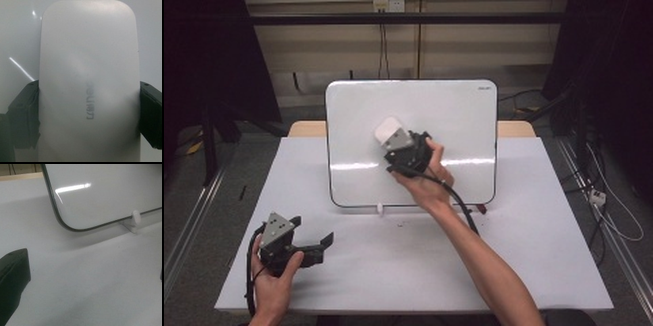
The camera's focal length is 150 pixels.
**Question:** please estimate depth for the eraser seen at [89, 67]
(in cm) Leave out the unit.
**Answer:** 8.6

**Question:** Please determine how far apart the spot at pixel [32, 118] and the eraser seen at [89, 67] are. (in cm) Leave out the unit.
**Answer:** 4.2

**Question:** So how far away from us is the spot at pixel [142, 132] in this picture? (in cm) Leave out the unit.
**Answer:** 8.7

